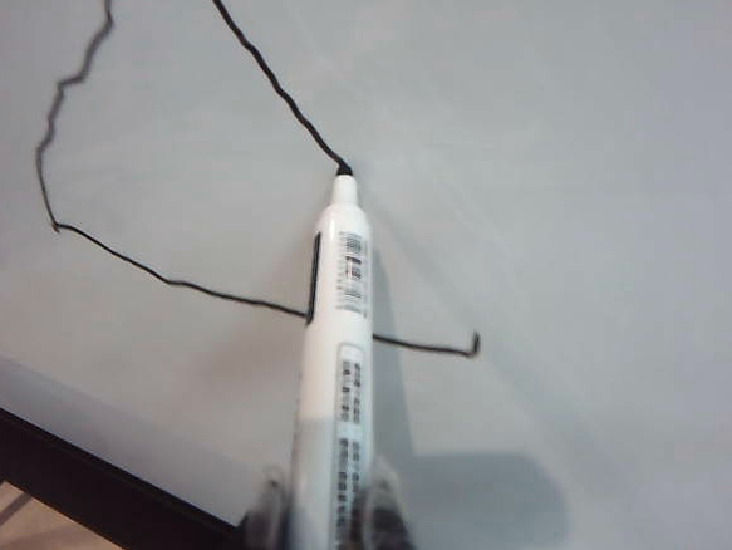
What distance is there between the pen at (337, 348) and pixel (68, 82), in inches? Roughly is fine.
6
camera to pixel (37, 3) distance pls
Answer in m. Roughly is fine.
0.19
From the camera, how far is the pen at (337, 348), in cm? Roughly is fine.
12
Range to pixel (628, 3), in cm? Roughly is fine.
12
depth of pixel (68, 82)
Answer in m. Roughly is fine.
0.21
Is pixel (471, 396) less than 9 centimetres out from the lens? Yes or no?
no
